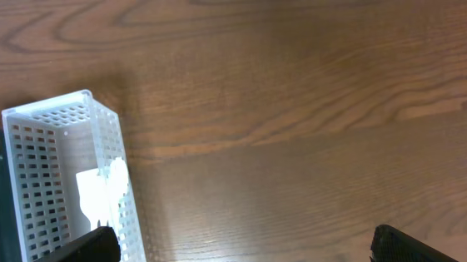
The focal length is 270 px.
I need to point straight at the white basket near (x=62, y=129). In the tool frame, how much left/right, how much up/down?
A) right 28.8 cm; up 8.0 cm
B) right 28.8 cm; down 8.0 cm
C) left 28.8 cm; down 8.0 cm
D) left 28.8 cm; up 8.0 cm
C) left 28.8 cm; down 8.0 cm
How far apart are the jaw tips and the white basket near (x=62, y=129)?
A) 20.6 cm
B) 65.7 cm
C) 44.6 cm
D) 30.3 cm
C) 44.6 cm
